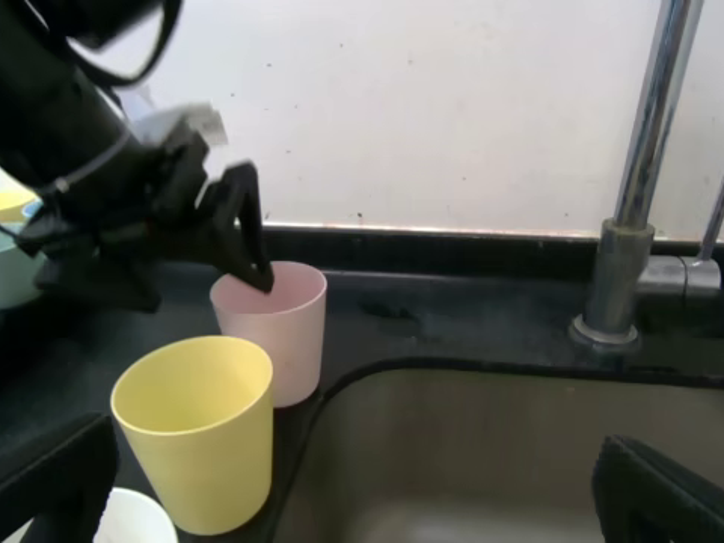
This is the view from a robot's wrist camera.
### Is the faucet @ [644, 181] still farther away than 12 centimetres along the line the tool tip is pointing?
yes

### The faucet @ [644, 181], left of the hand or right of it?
right

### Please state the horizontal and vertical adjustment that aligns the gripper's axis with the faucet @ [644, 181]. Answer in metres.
right 0.203 metres and down 0.034 metres

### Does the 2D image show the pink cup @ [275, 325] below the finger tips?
no

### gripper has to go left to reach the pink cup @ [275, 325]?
yes

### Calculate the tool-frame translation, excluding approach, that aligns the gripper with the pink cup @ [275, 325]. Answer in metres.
left 0.052 metres and down 0.093 metres

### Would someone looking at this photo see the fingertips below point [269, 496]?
no

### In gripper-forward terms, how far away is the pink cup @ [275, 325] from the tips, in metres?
0.174 metres

